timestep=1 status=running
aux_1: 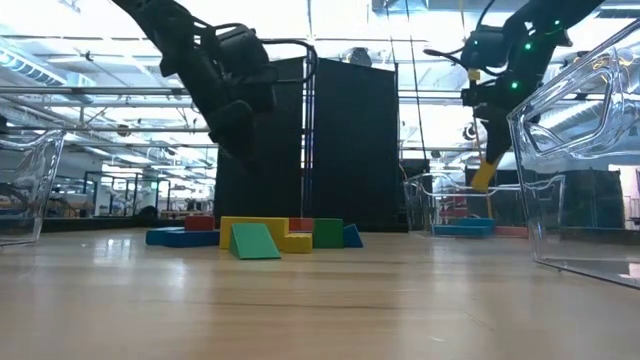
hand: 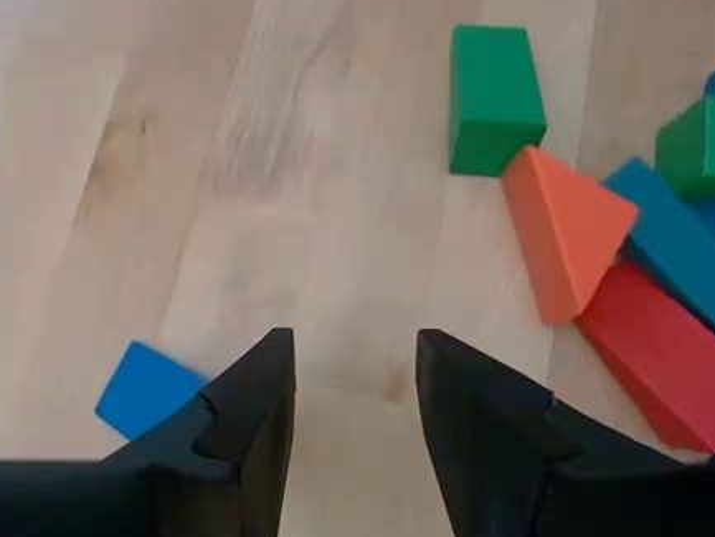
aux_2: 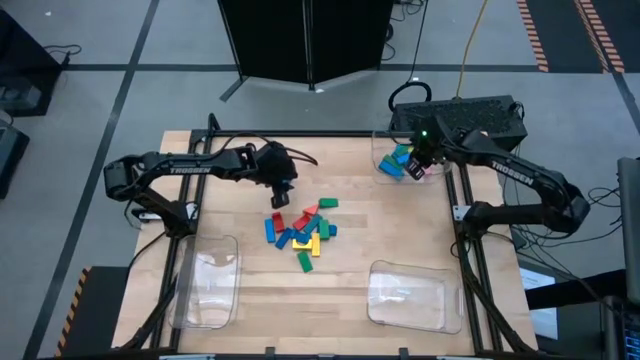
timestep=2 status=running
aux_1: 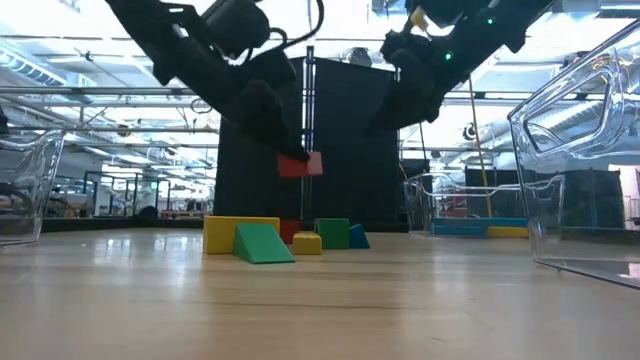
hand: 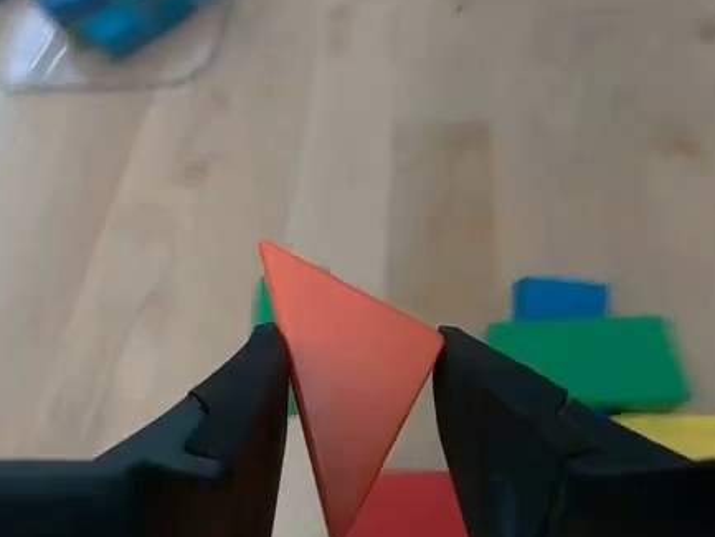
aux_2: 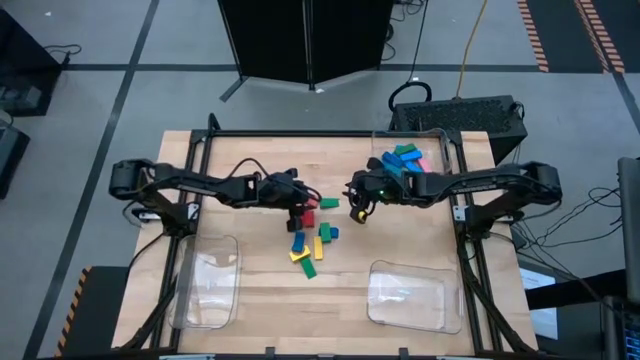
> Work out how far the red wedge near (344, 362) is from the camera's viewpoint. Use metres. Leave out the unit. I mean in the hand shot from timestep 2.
0.096
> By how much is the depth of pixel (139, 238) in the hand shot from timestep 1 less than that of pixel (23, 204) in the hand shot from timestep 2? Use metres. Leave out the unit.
0.067
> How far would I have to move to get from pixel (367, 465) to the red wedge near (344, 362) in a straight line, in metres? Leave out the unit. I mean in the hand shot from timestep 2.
0.018
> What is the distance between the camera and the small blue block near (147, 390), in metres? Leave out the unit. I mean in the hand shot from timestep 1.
0.179
